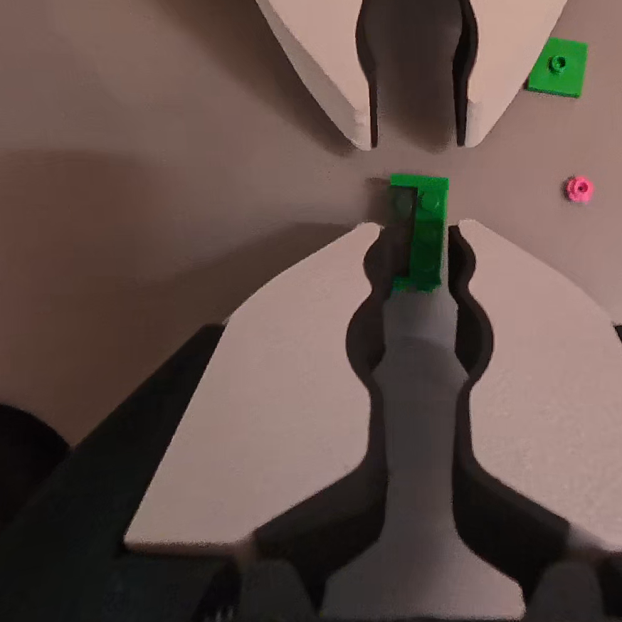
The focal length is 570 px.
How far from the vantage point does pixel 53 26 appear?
0.185 metres

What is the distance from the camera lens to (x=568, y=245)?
0.156 metres

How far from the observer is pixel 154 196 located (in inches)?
7.09

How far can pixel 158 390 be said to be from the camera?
0.089 meters

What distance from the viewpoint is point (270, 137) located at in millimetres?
173

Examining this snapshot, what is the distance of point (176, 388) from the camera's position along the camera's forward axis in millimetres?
89

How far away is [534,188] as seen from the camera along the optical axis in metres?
0.158

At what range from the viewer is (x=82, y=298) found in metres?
0.184

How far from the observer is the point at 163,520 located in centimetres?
7.2
